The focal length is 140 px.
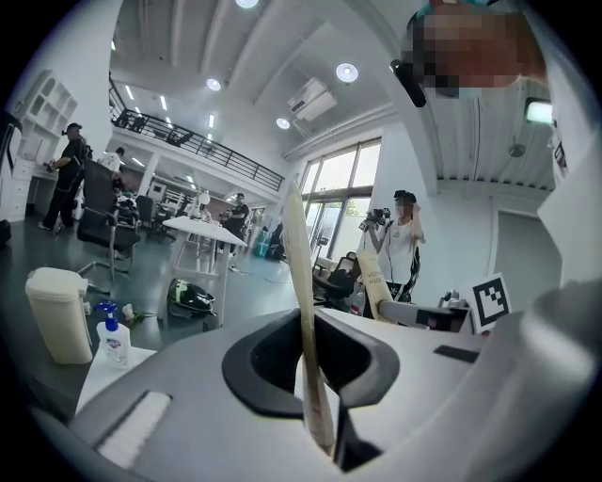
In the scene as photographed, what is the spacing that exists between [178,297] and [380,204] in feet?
10.951

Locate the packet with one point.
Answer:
[300, 283]

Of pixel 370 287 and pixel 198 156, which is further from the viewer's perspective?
pixel 198 156

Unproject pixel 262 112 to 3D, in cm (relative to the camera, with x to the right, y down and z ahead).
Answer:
(-166.1, -527.4, 461.1)

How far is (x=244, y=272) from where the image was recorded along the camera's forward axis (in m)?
2.534

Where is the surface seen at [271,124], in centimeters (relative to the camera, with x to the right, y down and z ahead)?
(-139.9, -508.7, 520.8)

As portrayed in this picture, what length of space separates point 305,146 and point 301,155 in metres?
0.659

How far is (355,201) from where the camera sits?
3499mm

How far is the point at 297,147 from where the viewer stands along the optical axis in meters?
5.143

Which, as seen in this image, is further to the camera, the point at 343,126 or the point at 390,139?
the point at 343,126

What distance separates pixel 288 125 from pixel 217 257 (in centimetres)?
486.7

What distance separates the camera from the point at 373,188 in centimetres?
285.4

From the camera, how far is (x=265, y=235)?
455.5cm

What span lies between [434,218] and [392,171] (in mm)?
1340

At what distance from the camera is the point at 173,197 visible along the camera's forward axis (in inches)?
220.61

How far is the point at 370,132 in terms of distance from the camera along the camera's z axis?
3.182 meters

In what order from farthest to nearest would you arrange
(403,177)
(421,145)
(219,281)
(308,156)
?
(308,156) → (403,177) → (421,145) → (219,281)

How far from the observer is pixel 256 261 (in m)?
3.724
